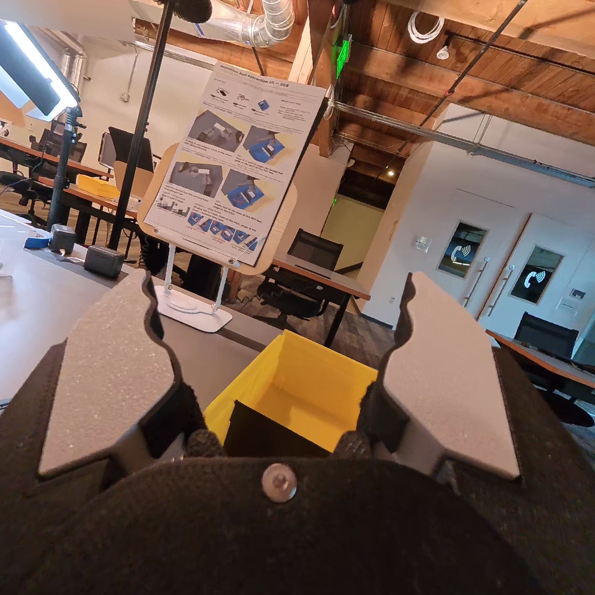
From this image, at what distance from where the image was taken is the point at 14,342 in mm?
370

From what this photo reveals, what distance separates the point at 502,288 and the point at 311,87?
5.03 meters

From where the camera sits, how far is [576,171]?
4.22 metres

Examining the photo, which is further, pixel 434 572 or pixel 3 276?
pixel 3 276

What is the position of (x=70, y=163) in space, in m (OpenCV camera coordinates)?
(-1.810, -1.063, 2.143)

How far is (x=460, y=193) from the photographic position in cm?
446.3

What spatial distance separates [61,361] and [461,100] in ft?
15.97

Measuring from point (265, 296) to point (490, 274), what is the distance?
13.644 feet

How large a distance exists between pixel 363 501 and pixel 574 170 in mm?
5926

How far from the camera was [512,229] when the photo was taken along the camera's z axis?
449.4 centimetres

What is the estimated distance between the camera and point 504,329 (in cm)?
475.3

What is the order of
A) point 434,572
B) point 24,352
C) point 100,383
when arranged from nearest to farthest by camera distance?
point 434,572
point 100,383
point 24,352

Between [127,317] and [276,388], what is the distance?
1.472 feet

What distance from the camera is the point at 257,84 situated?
0.66 m

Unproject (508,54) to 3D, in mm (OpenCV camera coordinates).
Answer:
(2203, -2564, 3083)

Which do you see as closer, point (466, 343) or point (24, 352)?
point (466, 343)

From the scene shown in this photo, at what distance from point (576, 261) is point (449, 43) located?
3578 mm

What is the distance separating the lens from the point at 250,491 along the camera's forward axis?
50 mm

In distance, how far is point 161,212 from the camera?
2.103ft

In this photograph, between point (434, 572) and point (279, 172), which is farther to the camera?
point (279, 172)

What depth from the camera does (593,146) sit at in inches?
162.06

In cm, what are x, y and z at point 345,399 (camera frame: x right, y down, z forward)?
(7.7, 16.5, 49.7)

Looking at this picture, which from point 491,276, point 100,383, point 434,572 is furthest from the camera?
point 491,276
